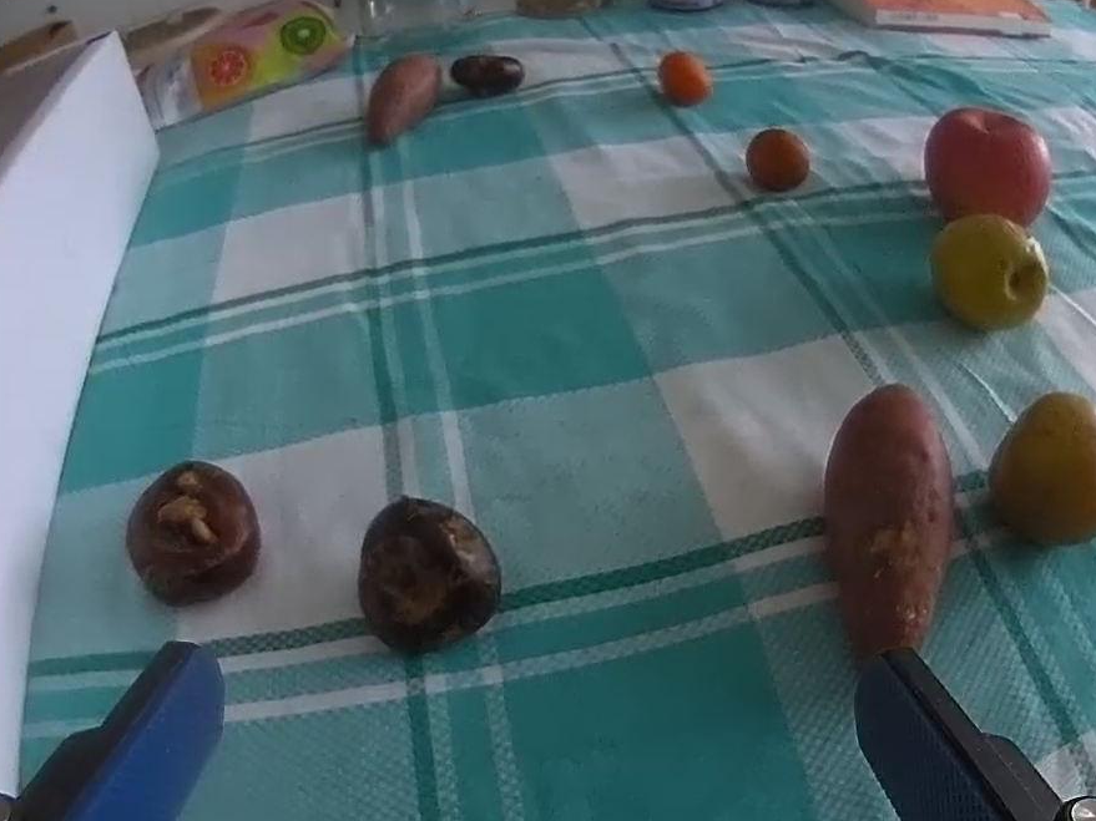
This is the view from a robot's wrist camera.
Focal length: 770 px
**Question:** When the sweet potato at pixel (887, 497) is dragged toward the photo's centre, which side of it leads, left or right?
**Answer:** left

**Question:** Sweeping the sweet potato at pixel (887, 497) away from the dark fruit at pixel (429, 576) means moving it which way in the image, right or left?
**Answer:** right

